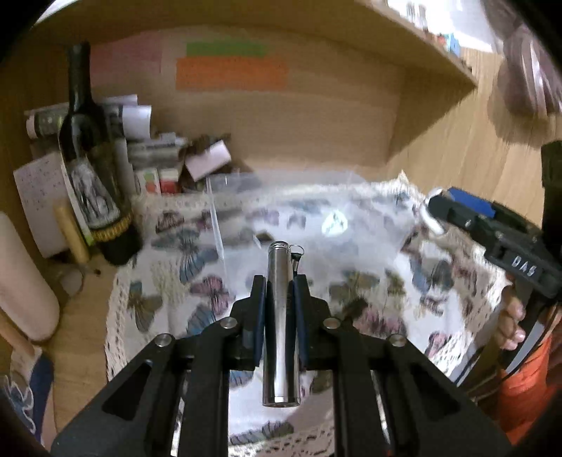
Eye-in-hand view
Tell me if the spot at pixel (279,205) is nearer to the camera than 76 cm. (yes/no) Yes
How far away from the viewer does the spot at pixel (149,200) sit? The spot at pixel (149,200) sits about 27.6 cm away.
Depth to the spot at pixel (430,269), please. Around 29.2 cm.
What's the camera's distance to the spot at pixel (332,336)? 7.2 cm.
